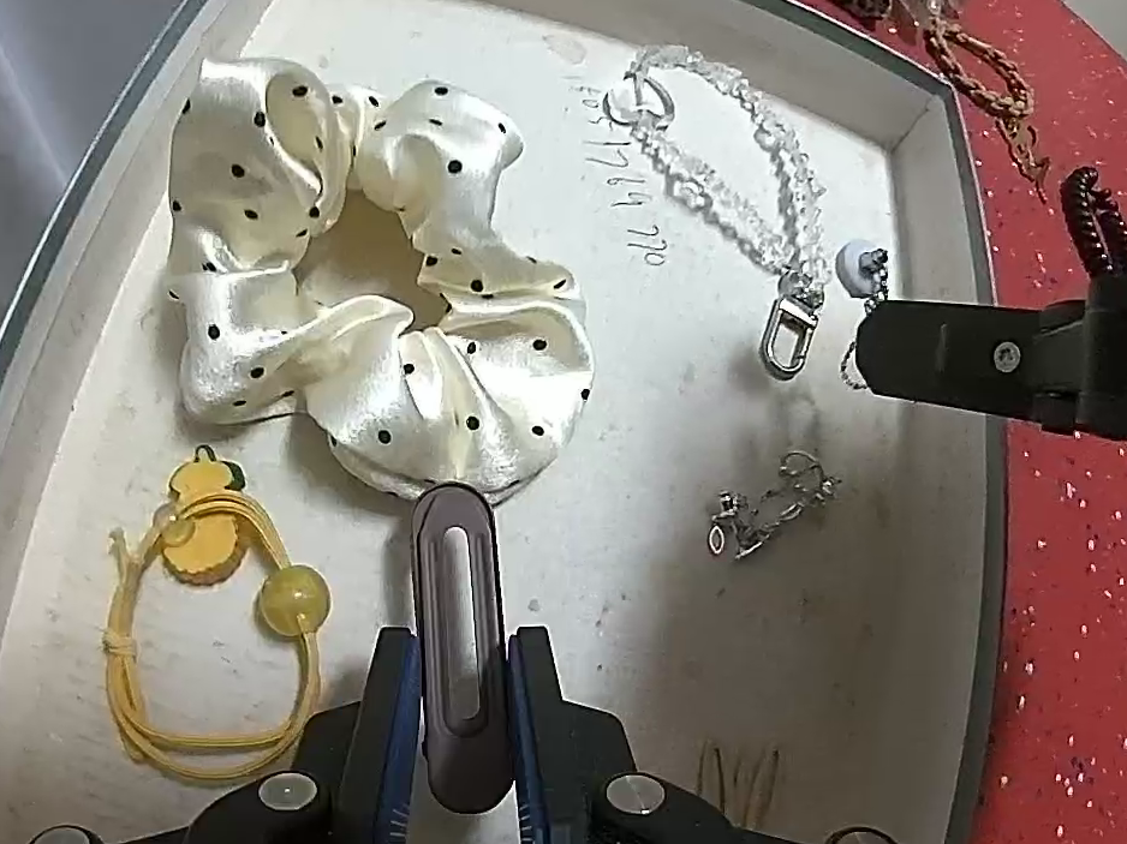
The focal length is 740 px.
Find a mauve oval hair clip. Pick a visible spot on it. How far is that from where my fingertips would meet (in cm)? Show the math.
Where the fingertips would meet: pixel (465, 651), depth ≈ 13.1 cm
Mauve oval hair clip: pixel (455, 650), depth ≈ 12.7 cm
Forward = object depth - fingertip depth = 12.7 - 13.1 = -0.4 cm
Right of the fingertips ≈ -0.2 cm
Down from the fingertips ≈ -0.1 cm
Straight-line distance = √(forward² + right² + down²) = √((-0.4)² + (-0.2)² + (-0.1)²) = 0.5 cm
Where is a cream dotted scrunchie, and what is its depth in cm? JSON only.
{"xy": [363, 289], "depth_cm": 14.6}
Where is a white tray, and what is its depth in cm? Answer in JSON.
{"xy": [928, 145], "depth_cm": 18.2}
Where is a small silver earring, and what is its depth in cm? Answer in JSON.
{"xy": [771, 518], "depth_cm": 16.0}
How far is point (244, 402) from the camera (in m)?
0.135
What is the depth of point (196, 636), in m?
0.138
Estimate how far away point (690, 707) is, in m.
0.147
